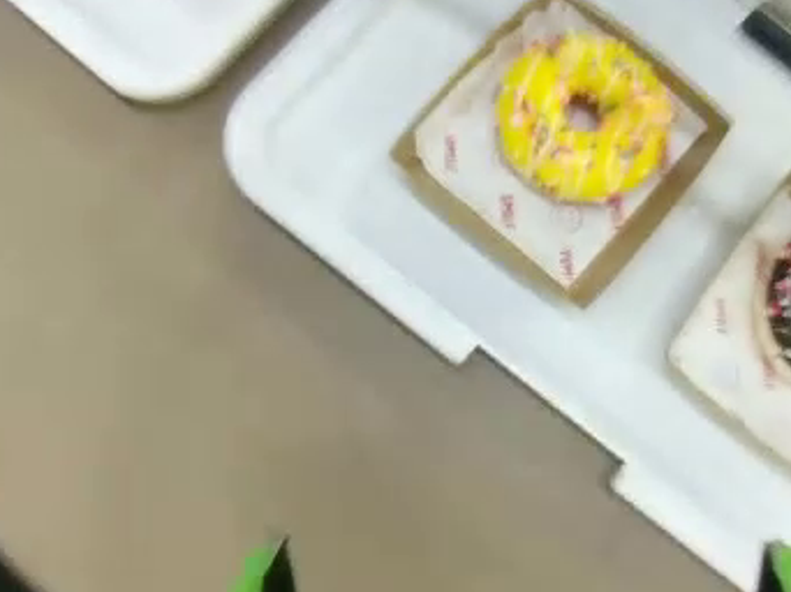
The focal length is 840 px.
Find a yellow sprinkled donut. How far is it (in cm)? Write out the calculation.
Pixel: (586, 114)
Opposite edges: (498, 116), (674, 116)
Size in the image = 674 − 498 = 176 px
True size ≈ 9.5 cm
Depth = focal length × true size ÷ size in the image = 840 × 9.5 ÷ 176 = 45.3 cm
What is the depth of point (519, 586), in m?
0.433
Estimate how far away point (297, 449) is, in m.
0.428
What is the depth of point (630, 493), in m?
0.417
